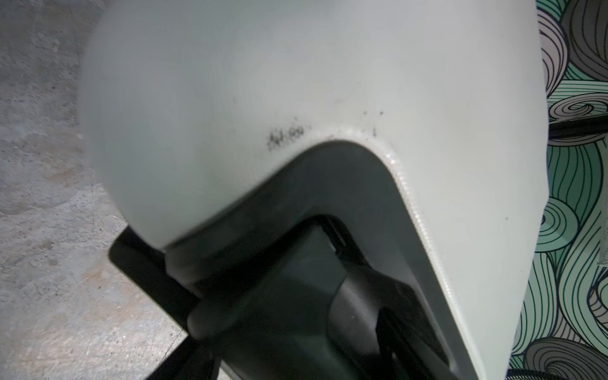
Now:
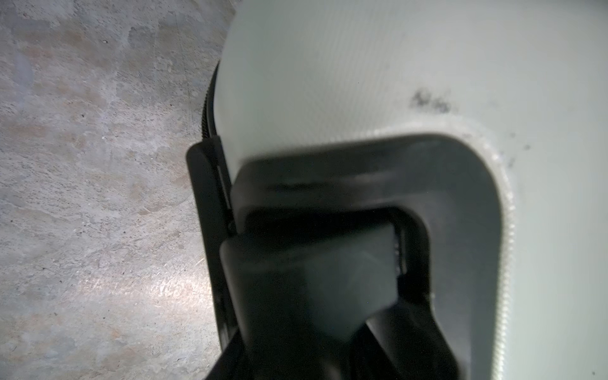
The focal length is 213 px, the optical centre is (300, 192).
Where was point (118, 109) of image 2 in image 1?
out of view
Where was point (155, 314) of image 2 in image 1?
out of view
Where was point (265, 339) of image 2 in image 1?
moved
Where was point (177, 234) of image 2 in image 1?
[48, 245]
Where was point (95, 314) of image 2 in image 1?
out of view
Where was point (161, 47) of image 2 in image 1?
[51, 26]
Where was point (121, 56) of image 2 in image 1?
out of view
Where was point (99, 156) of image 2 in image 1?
out of view
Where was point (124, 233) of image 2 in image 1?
out of view
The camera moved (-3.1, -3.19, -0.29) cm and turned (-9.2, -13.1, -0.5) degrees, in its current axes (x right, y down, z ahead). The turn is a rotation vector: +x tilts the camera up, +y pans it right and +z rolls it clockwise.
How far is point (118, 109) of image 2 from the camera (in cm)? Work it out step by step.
Match in image 1: out of view, so can't triangulate
Depth ~ 18.0 cm
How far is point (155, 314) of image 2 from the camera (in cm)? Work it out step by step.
Match in image 1: out of view, so can't triangulate
Depth ~ 21.8 cm
